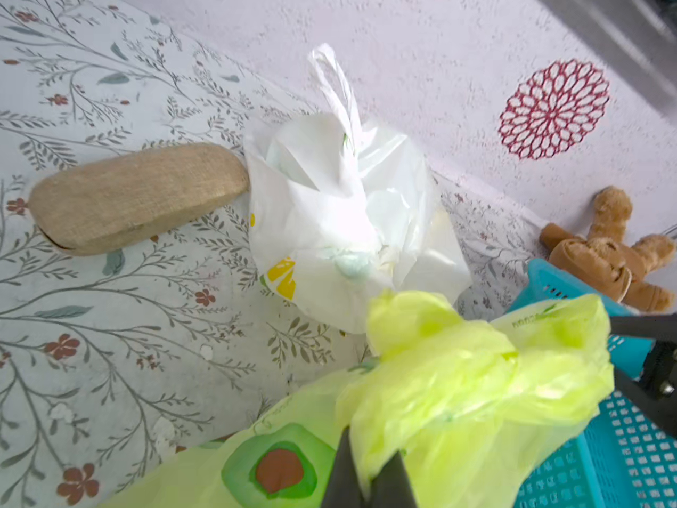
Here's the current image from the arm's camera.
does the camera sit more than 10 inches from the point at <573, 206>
yes

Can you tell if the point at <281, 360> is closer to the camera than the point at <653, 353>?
no

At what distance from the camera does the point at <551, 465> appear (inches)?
10.9 inches.

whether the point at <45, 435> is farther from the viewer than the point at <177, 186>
no

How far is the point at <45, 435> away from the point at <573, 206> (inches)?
About 32.0 inches, straight-line.

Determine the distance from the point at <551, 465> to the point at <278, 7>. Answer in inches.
That's roughly 21.7 inches.

